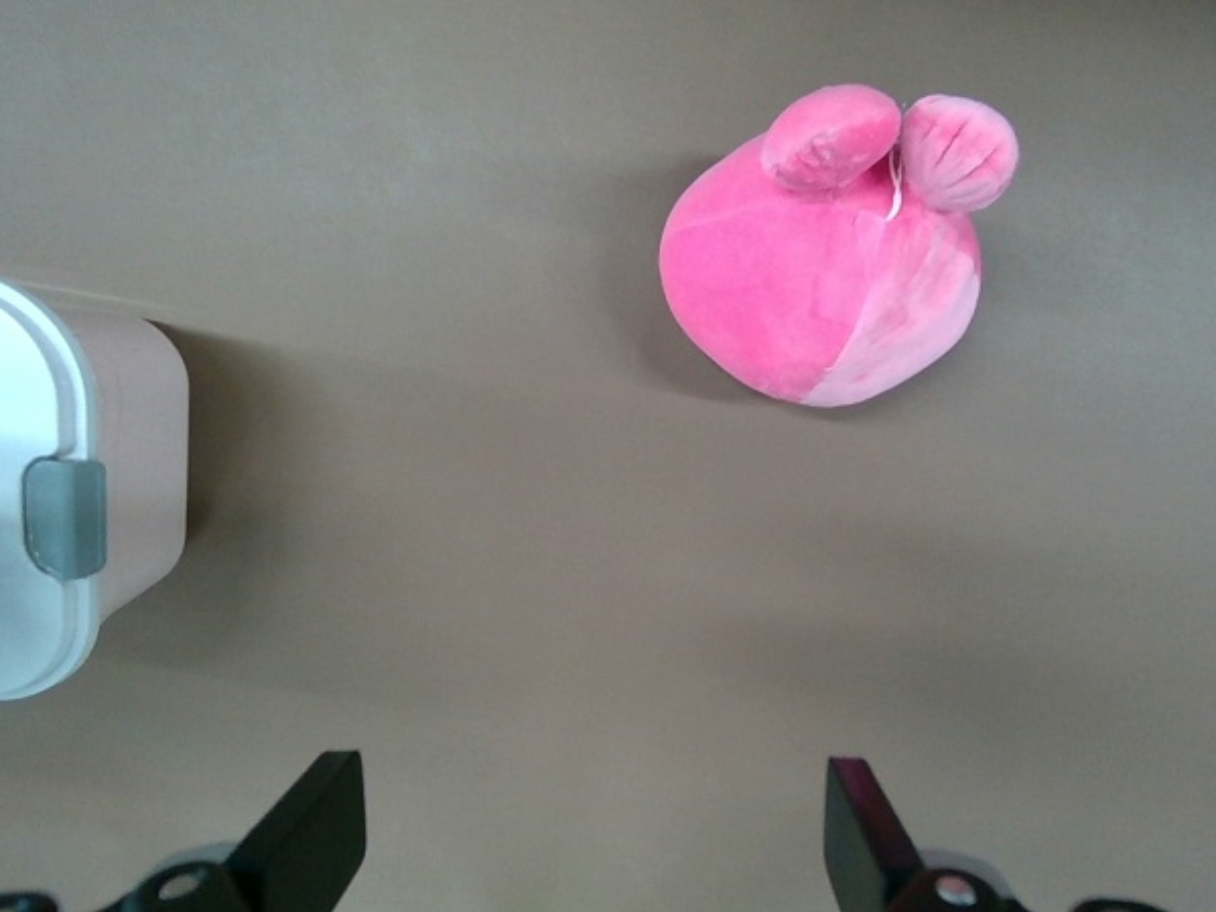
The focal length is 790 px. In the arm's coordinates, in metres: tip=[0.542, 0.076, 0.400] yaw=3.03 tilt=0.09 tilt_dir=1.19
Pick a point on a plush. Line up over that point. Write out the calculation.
Plush: pixel (819, 258)
Where the gripper would land: (647, 461)
Offset right in the picture ≈ 0.090 m
Offset up in the picture ≈ 0.126 m
Picture right, in the arm's axes = (cos(yaw), sin(yaw)) = (cos(3.03), sin(3.03)) = (-0.994, 0.111)
Picture up, in the arm's axes = (-sin(yaw), cos(yaw)) = (-0.111, -0.994)
Move = offset right × picture right + offset up × picture up = 0.090 × (-0.994, 0.111) + 0.126 × (-0.111, -0.994) = (-0.103, -0.115) m
New position = tip + move = (0.542, 0.076) + (-0.103, -0.115) = (0.439, -0.039) m
Length of the move = √((-0.103)² + (-0.115)²) = 0.154 m
Lined up before moving (within 0.02 m)? 0.154 ≥ 0.02, so no
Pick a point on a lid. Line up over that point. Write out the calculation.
Lid: pixel (51, 476)
Where the gripper would land: (647, 461)
Offset right in the picture ≈ -0.313 m
Offset up in the picture ≈ 0.018 m
Picture right, in the arm's axes = (cos(yaw), sin(yaw)) = (cos(3.03), sin(3.03)) = (-0.994, 0.111)
Picture up, in the arm's axes = (-sin(yaw), cos(yaw)) = (-0.111, -0.994)
Move = offset right × picture right + offset up × picture up = -0.313 × (-0.994, 0.111) + 0.018 × (-0.111, -0.994) = (0.309, -0.053) m
New position = tip + move = (0.542, 0.076) + (0.309, -0.053) = (0.851, 0.023) m
Length of the move = √(0.309² + (-0.053)²) = 0.314 m
Lined up before moving (within 0.02 m)? 0.314 ≥ 0.02, so no
